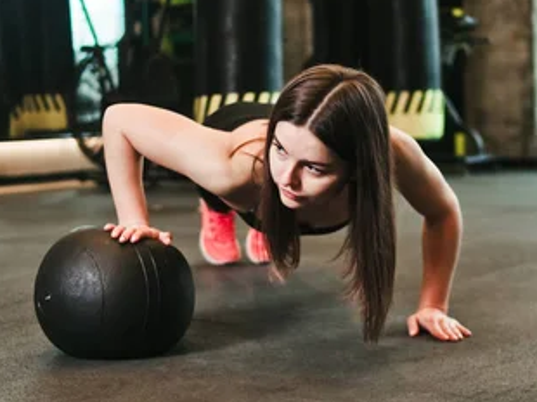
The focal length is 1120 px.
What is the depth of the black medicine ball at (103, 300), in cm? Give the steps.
Edges: (32, 293), (194, 292)
Actual size ~ 27.5 cm
Size in the image = sqrt((194 - 32)**2 + (293 - 292)**2) = 162 px
Depth = focal length * actual size / size in the image = 1120 * 27.5 / 162 = 190.1 cm
